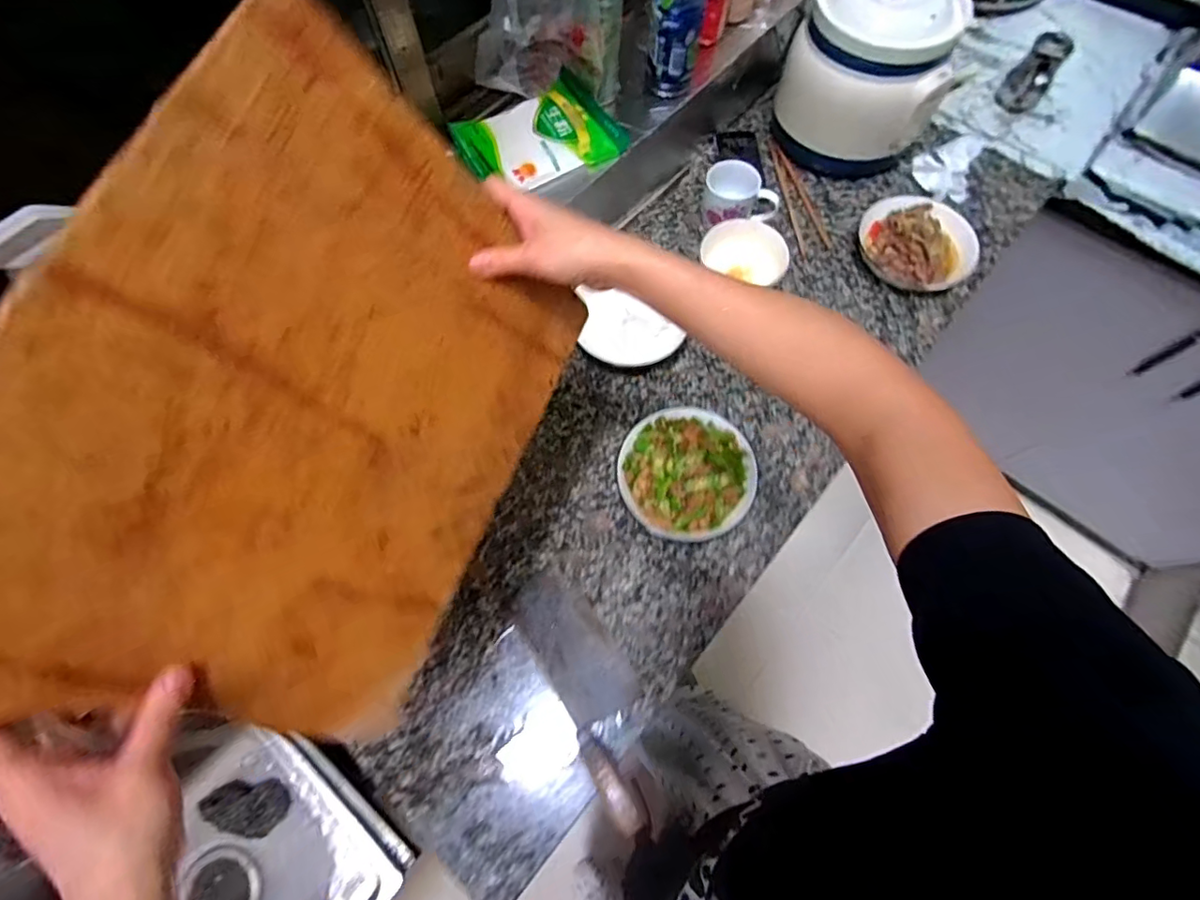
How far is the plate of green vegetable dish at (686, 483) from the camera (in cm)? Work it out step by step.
Endpoints: (616, 475), (757, 475)
True span ≈ 18.0 cm
Span in pixels = 757 - 616 = 141 px
Focal length ≈ 530 px
Distance from the camera = focal length × true span / span in pixels = 530 × 18.0 / 141 = 67.7 cm
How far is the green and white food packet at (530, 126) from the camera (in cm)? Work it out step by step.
Endpoints: (469, 171), (604, 109)
True span ≈ 20.2 cm
Span in pixels = √((604 - 469)² + (171 - 109)²) = 149 px
Distance from the camera = focal length × true span / span in pixels = 530 × 20.2 / 149 = 71.9 cm
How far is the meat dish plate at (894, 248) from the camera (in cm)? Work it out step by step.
Endpoints: (857, 244), (979, 244)
True span ≈ 18.6 cm
Span in pixels = 979 - 857 = 122 px
Distance from the camera = focal length × true span / span in pixels = 530 × 18.6 / 122 = 80.8 cm
